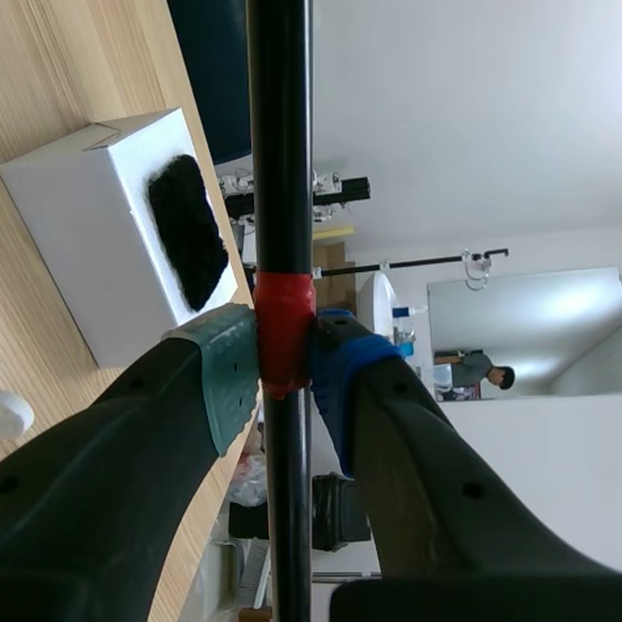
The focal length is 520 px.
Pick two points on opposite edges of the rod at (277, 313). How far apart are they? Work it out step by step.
True span ≈ 1.4 cm
Opposite edges: (256, 314), (315, 313)
Span in pixels = √((315 - 256)² + (314 - 313)²) = 59 px
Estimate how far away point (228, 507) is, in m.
1.708
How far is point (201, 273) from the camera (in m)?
0.363
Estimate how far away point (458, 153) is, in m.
2.090
